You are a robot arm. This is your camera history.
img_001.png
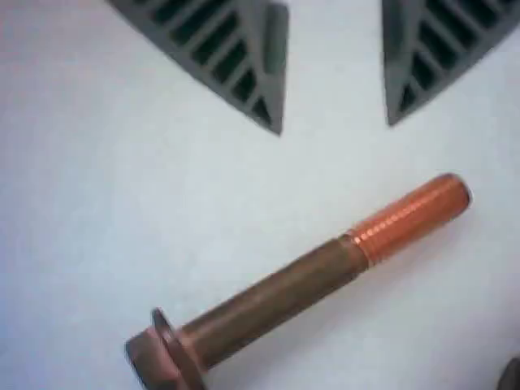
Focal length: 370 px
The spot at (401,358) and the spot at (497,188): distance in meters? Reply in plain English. approx 0.117m
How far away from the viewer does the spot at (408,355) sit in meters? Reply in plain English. It's about 0.227m away.
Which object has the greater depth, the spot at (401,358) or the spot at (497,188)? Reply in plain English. The spot at (401,358) sits farther back.
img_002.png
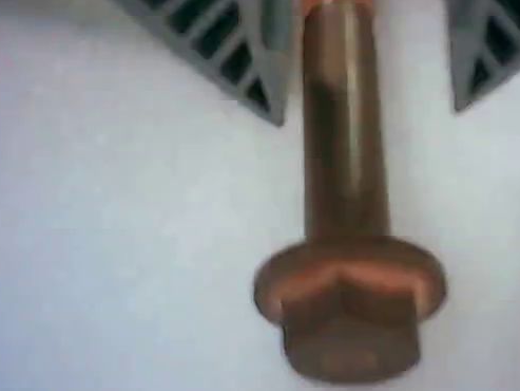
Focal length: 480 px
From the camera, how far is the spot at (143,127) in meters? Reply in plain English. Roughly 0.123m.
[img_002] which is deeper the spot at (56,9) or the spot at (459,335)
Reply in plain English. My answer is the spot at (459,335).
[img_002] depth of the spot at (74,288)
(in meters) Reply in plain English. Its depth is about 0.154m.
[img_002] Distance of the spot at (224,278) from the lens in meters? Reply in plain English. It's 0.150m away.
